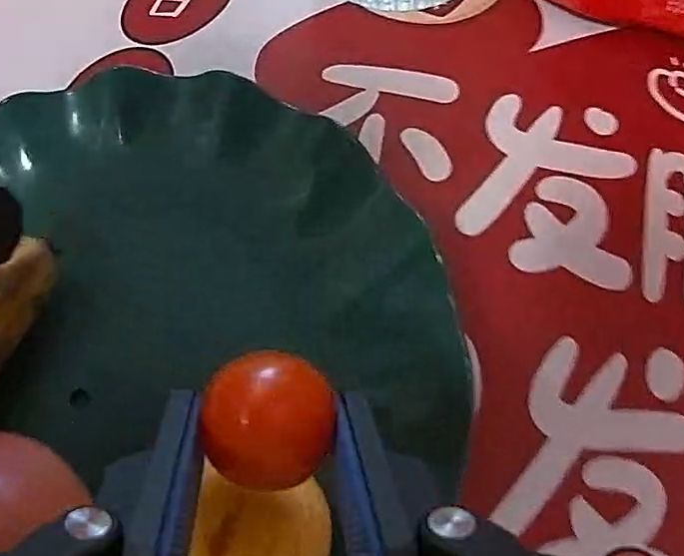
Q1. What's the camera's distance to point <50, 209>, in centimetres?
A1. I'd estimate 21.0cm.

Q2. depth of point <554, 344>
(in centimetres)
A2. The camera is 18.9cm from point <554, 344>.

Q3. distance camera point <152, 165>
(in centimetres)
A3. I'd estimate 20.8cm.

